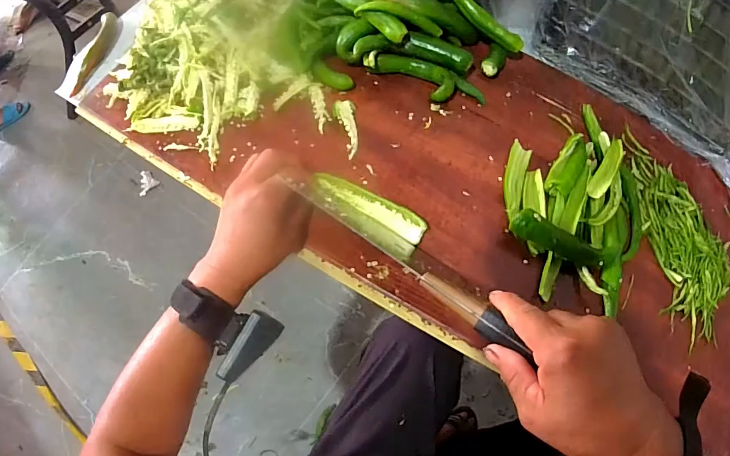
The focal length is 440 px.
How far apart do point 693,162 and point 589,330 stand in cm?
46.8

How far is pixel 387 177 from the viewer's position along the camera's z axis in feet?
1.463

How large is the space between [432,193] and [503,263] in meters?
0.101

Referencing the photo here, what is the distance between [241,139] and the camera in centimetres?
45.3

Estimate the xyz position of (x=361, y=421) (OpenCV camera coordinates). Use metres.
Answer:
(0.002, 0.209, 0.441)

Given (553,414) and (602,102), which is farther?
(602,102)

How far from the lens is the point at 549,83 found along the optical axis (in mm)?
521

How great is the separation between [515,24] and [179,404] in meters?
0.626

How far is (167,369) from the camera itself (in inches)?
11.95

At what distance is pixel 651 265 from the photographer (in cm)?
41.2

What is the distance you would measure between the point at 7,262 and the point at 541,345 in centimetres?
149.8

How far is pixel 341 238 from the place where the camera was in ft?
1.341

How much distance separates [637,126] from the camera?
0.500 m

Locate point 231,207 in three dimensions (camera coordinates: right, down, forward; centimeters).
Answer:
(-11.3, -1.7, 36.0)

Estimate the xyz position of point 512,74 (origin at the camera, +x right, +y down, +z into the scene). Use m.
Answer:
(0.200, -0.195, 0.526)

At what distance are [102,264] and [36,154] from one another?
0.595 metres

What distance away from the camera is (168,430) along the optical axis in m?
0.302

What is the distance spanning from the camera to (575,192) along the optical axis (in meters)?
0.422

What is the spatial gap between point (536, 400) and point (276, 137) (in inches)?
14.29
